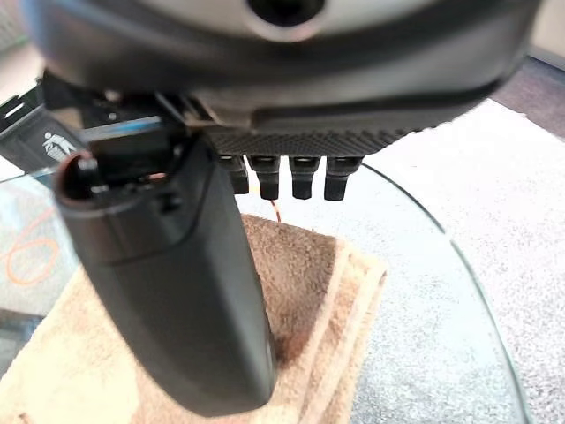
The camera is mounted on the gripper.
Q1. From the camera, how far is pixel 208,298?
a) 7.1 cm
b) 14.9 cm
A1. a)

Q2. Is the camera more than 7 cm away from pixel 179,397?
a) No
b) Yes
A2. b)

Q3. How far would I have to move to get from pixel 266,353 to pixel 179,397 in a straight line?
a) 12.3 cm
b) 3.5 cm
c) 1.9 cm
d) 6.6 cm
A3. b)

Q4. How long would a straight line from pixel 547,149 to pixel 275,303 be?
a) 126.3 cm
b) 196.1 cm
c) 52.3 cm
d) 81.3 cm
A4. d)

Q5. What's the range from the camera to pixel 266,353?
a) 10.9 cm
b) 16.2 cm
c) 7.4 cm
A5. a)

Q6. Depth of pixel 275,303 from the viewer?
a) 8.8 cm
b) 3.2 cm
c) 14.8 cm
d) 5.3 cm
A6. c)

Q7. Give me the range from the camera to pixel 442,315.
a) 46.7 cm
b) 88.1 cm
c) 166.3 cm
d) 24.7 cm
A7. a)

